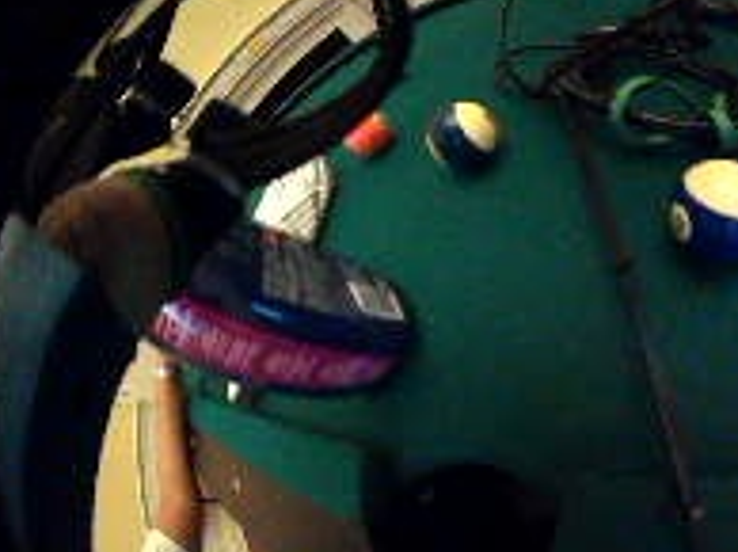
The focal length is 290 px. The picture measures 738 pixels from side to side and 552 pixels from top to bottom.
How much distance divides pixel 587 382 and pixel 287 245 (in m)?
0.196

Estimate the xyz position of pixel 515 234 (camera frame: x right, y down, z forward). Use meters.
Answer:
(0.101, -0.034, 0.192)

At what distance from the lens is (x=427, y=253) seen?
0.246 meters

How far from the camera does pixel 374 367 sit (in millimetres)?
187

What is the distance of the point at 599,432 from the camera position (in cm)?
10.0

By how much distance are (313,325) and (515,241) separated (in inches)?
5.69

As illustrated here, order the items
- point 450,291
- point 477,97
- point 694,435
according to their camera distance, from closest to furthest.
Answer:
point 694,435, point 450,291, point 477,97

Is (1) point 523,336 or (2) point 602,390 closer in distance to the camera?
(2) point 602,390

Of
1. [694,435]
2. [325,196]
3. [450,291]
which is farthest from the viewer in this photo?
[325,196]

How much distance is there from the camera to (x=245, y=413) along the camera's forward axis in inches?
12.85

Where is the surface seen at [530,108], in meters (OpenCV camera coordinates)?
(0.142, -0.175, 0.240)

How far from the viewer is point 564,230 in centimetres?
16.5

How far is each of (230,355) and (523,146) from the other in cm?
26.4

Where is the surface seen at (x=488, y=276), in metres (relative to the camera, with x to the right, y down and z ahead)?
(0.082, -0.002, 0.192)

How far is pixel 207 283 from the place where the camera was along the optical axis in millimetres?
126

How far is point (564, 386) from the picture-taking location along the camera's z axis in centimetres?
12.4

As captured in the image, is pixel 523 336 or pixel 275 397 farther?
pixel 275 397

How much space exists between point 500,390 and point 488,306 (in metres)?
0.058

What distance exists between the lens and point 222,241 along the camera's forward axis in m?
0.148

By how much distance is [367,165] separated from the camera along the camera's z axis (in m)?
0.400

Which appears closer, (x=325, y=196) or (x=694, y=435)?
(x=694, y=435)

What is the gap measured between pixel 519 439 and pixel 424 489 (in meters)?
0.074

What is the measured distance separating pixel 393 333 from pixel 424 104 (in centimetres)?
34.0
